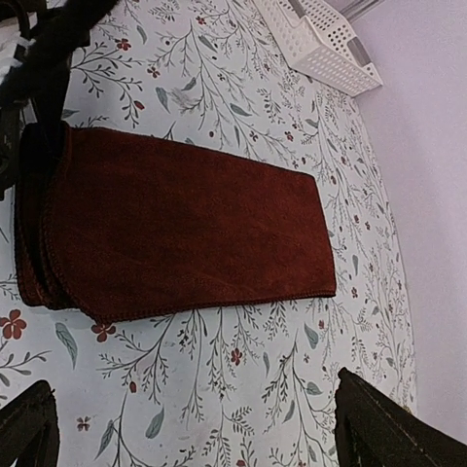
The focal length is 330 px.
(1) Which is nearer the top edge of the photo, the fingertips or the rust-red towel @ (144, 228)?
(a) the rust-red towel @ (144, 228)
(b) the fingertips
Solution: (a) the rust-red towel @ (144, 228)
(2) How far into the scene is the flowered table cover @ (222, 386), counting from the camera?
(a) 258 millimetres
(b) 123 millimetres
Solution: (a) 258 millimetres
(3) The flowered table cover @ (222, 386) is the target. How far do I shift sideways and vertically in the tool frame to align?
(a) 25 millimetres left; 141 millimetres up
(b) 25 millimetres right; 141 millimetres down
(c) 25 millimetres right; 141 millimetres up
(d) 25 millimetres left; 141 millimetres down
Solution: (b) 25 millimetres right; 141 millimetres down
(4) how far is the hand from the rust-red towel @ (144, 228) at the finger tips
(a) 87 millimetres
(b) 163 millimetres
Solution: (b) 163 millimetres
